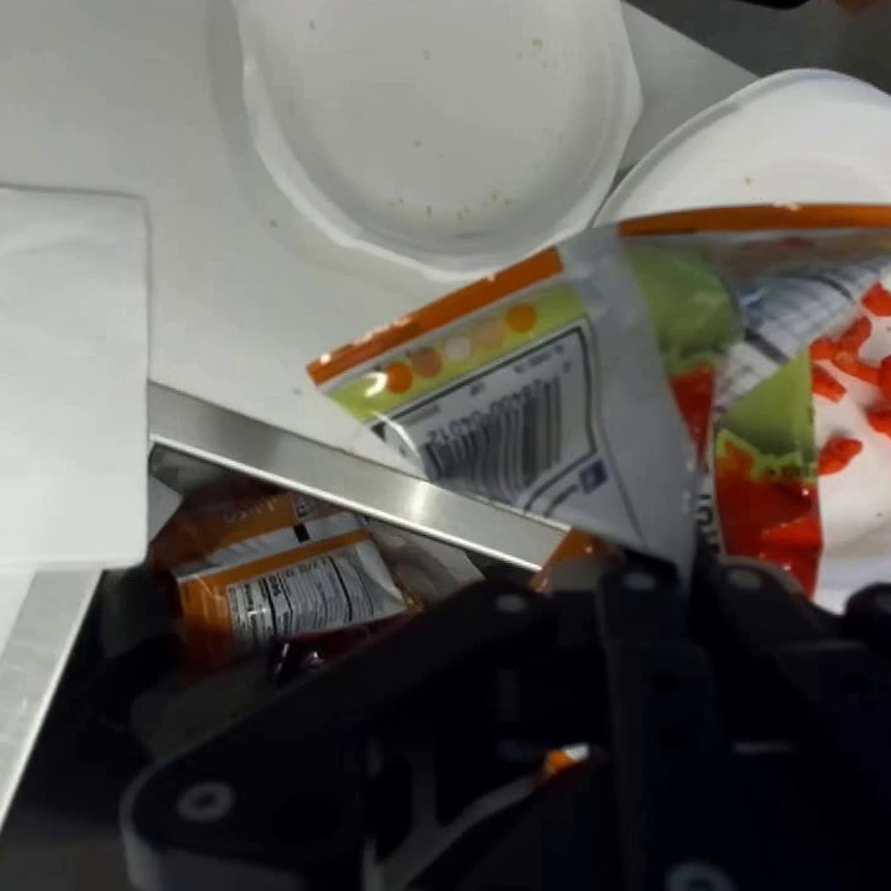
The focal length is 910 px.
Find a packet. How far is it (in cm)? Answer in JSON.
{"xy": [547, 387], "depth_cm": 14.9}
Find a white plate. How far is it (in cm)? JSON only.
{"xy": [443, 113], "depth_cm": 32.8}
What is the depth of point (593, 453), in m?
0.143
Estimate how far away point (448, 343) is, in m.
0.157
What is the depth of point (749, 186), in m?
0.359
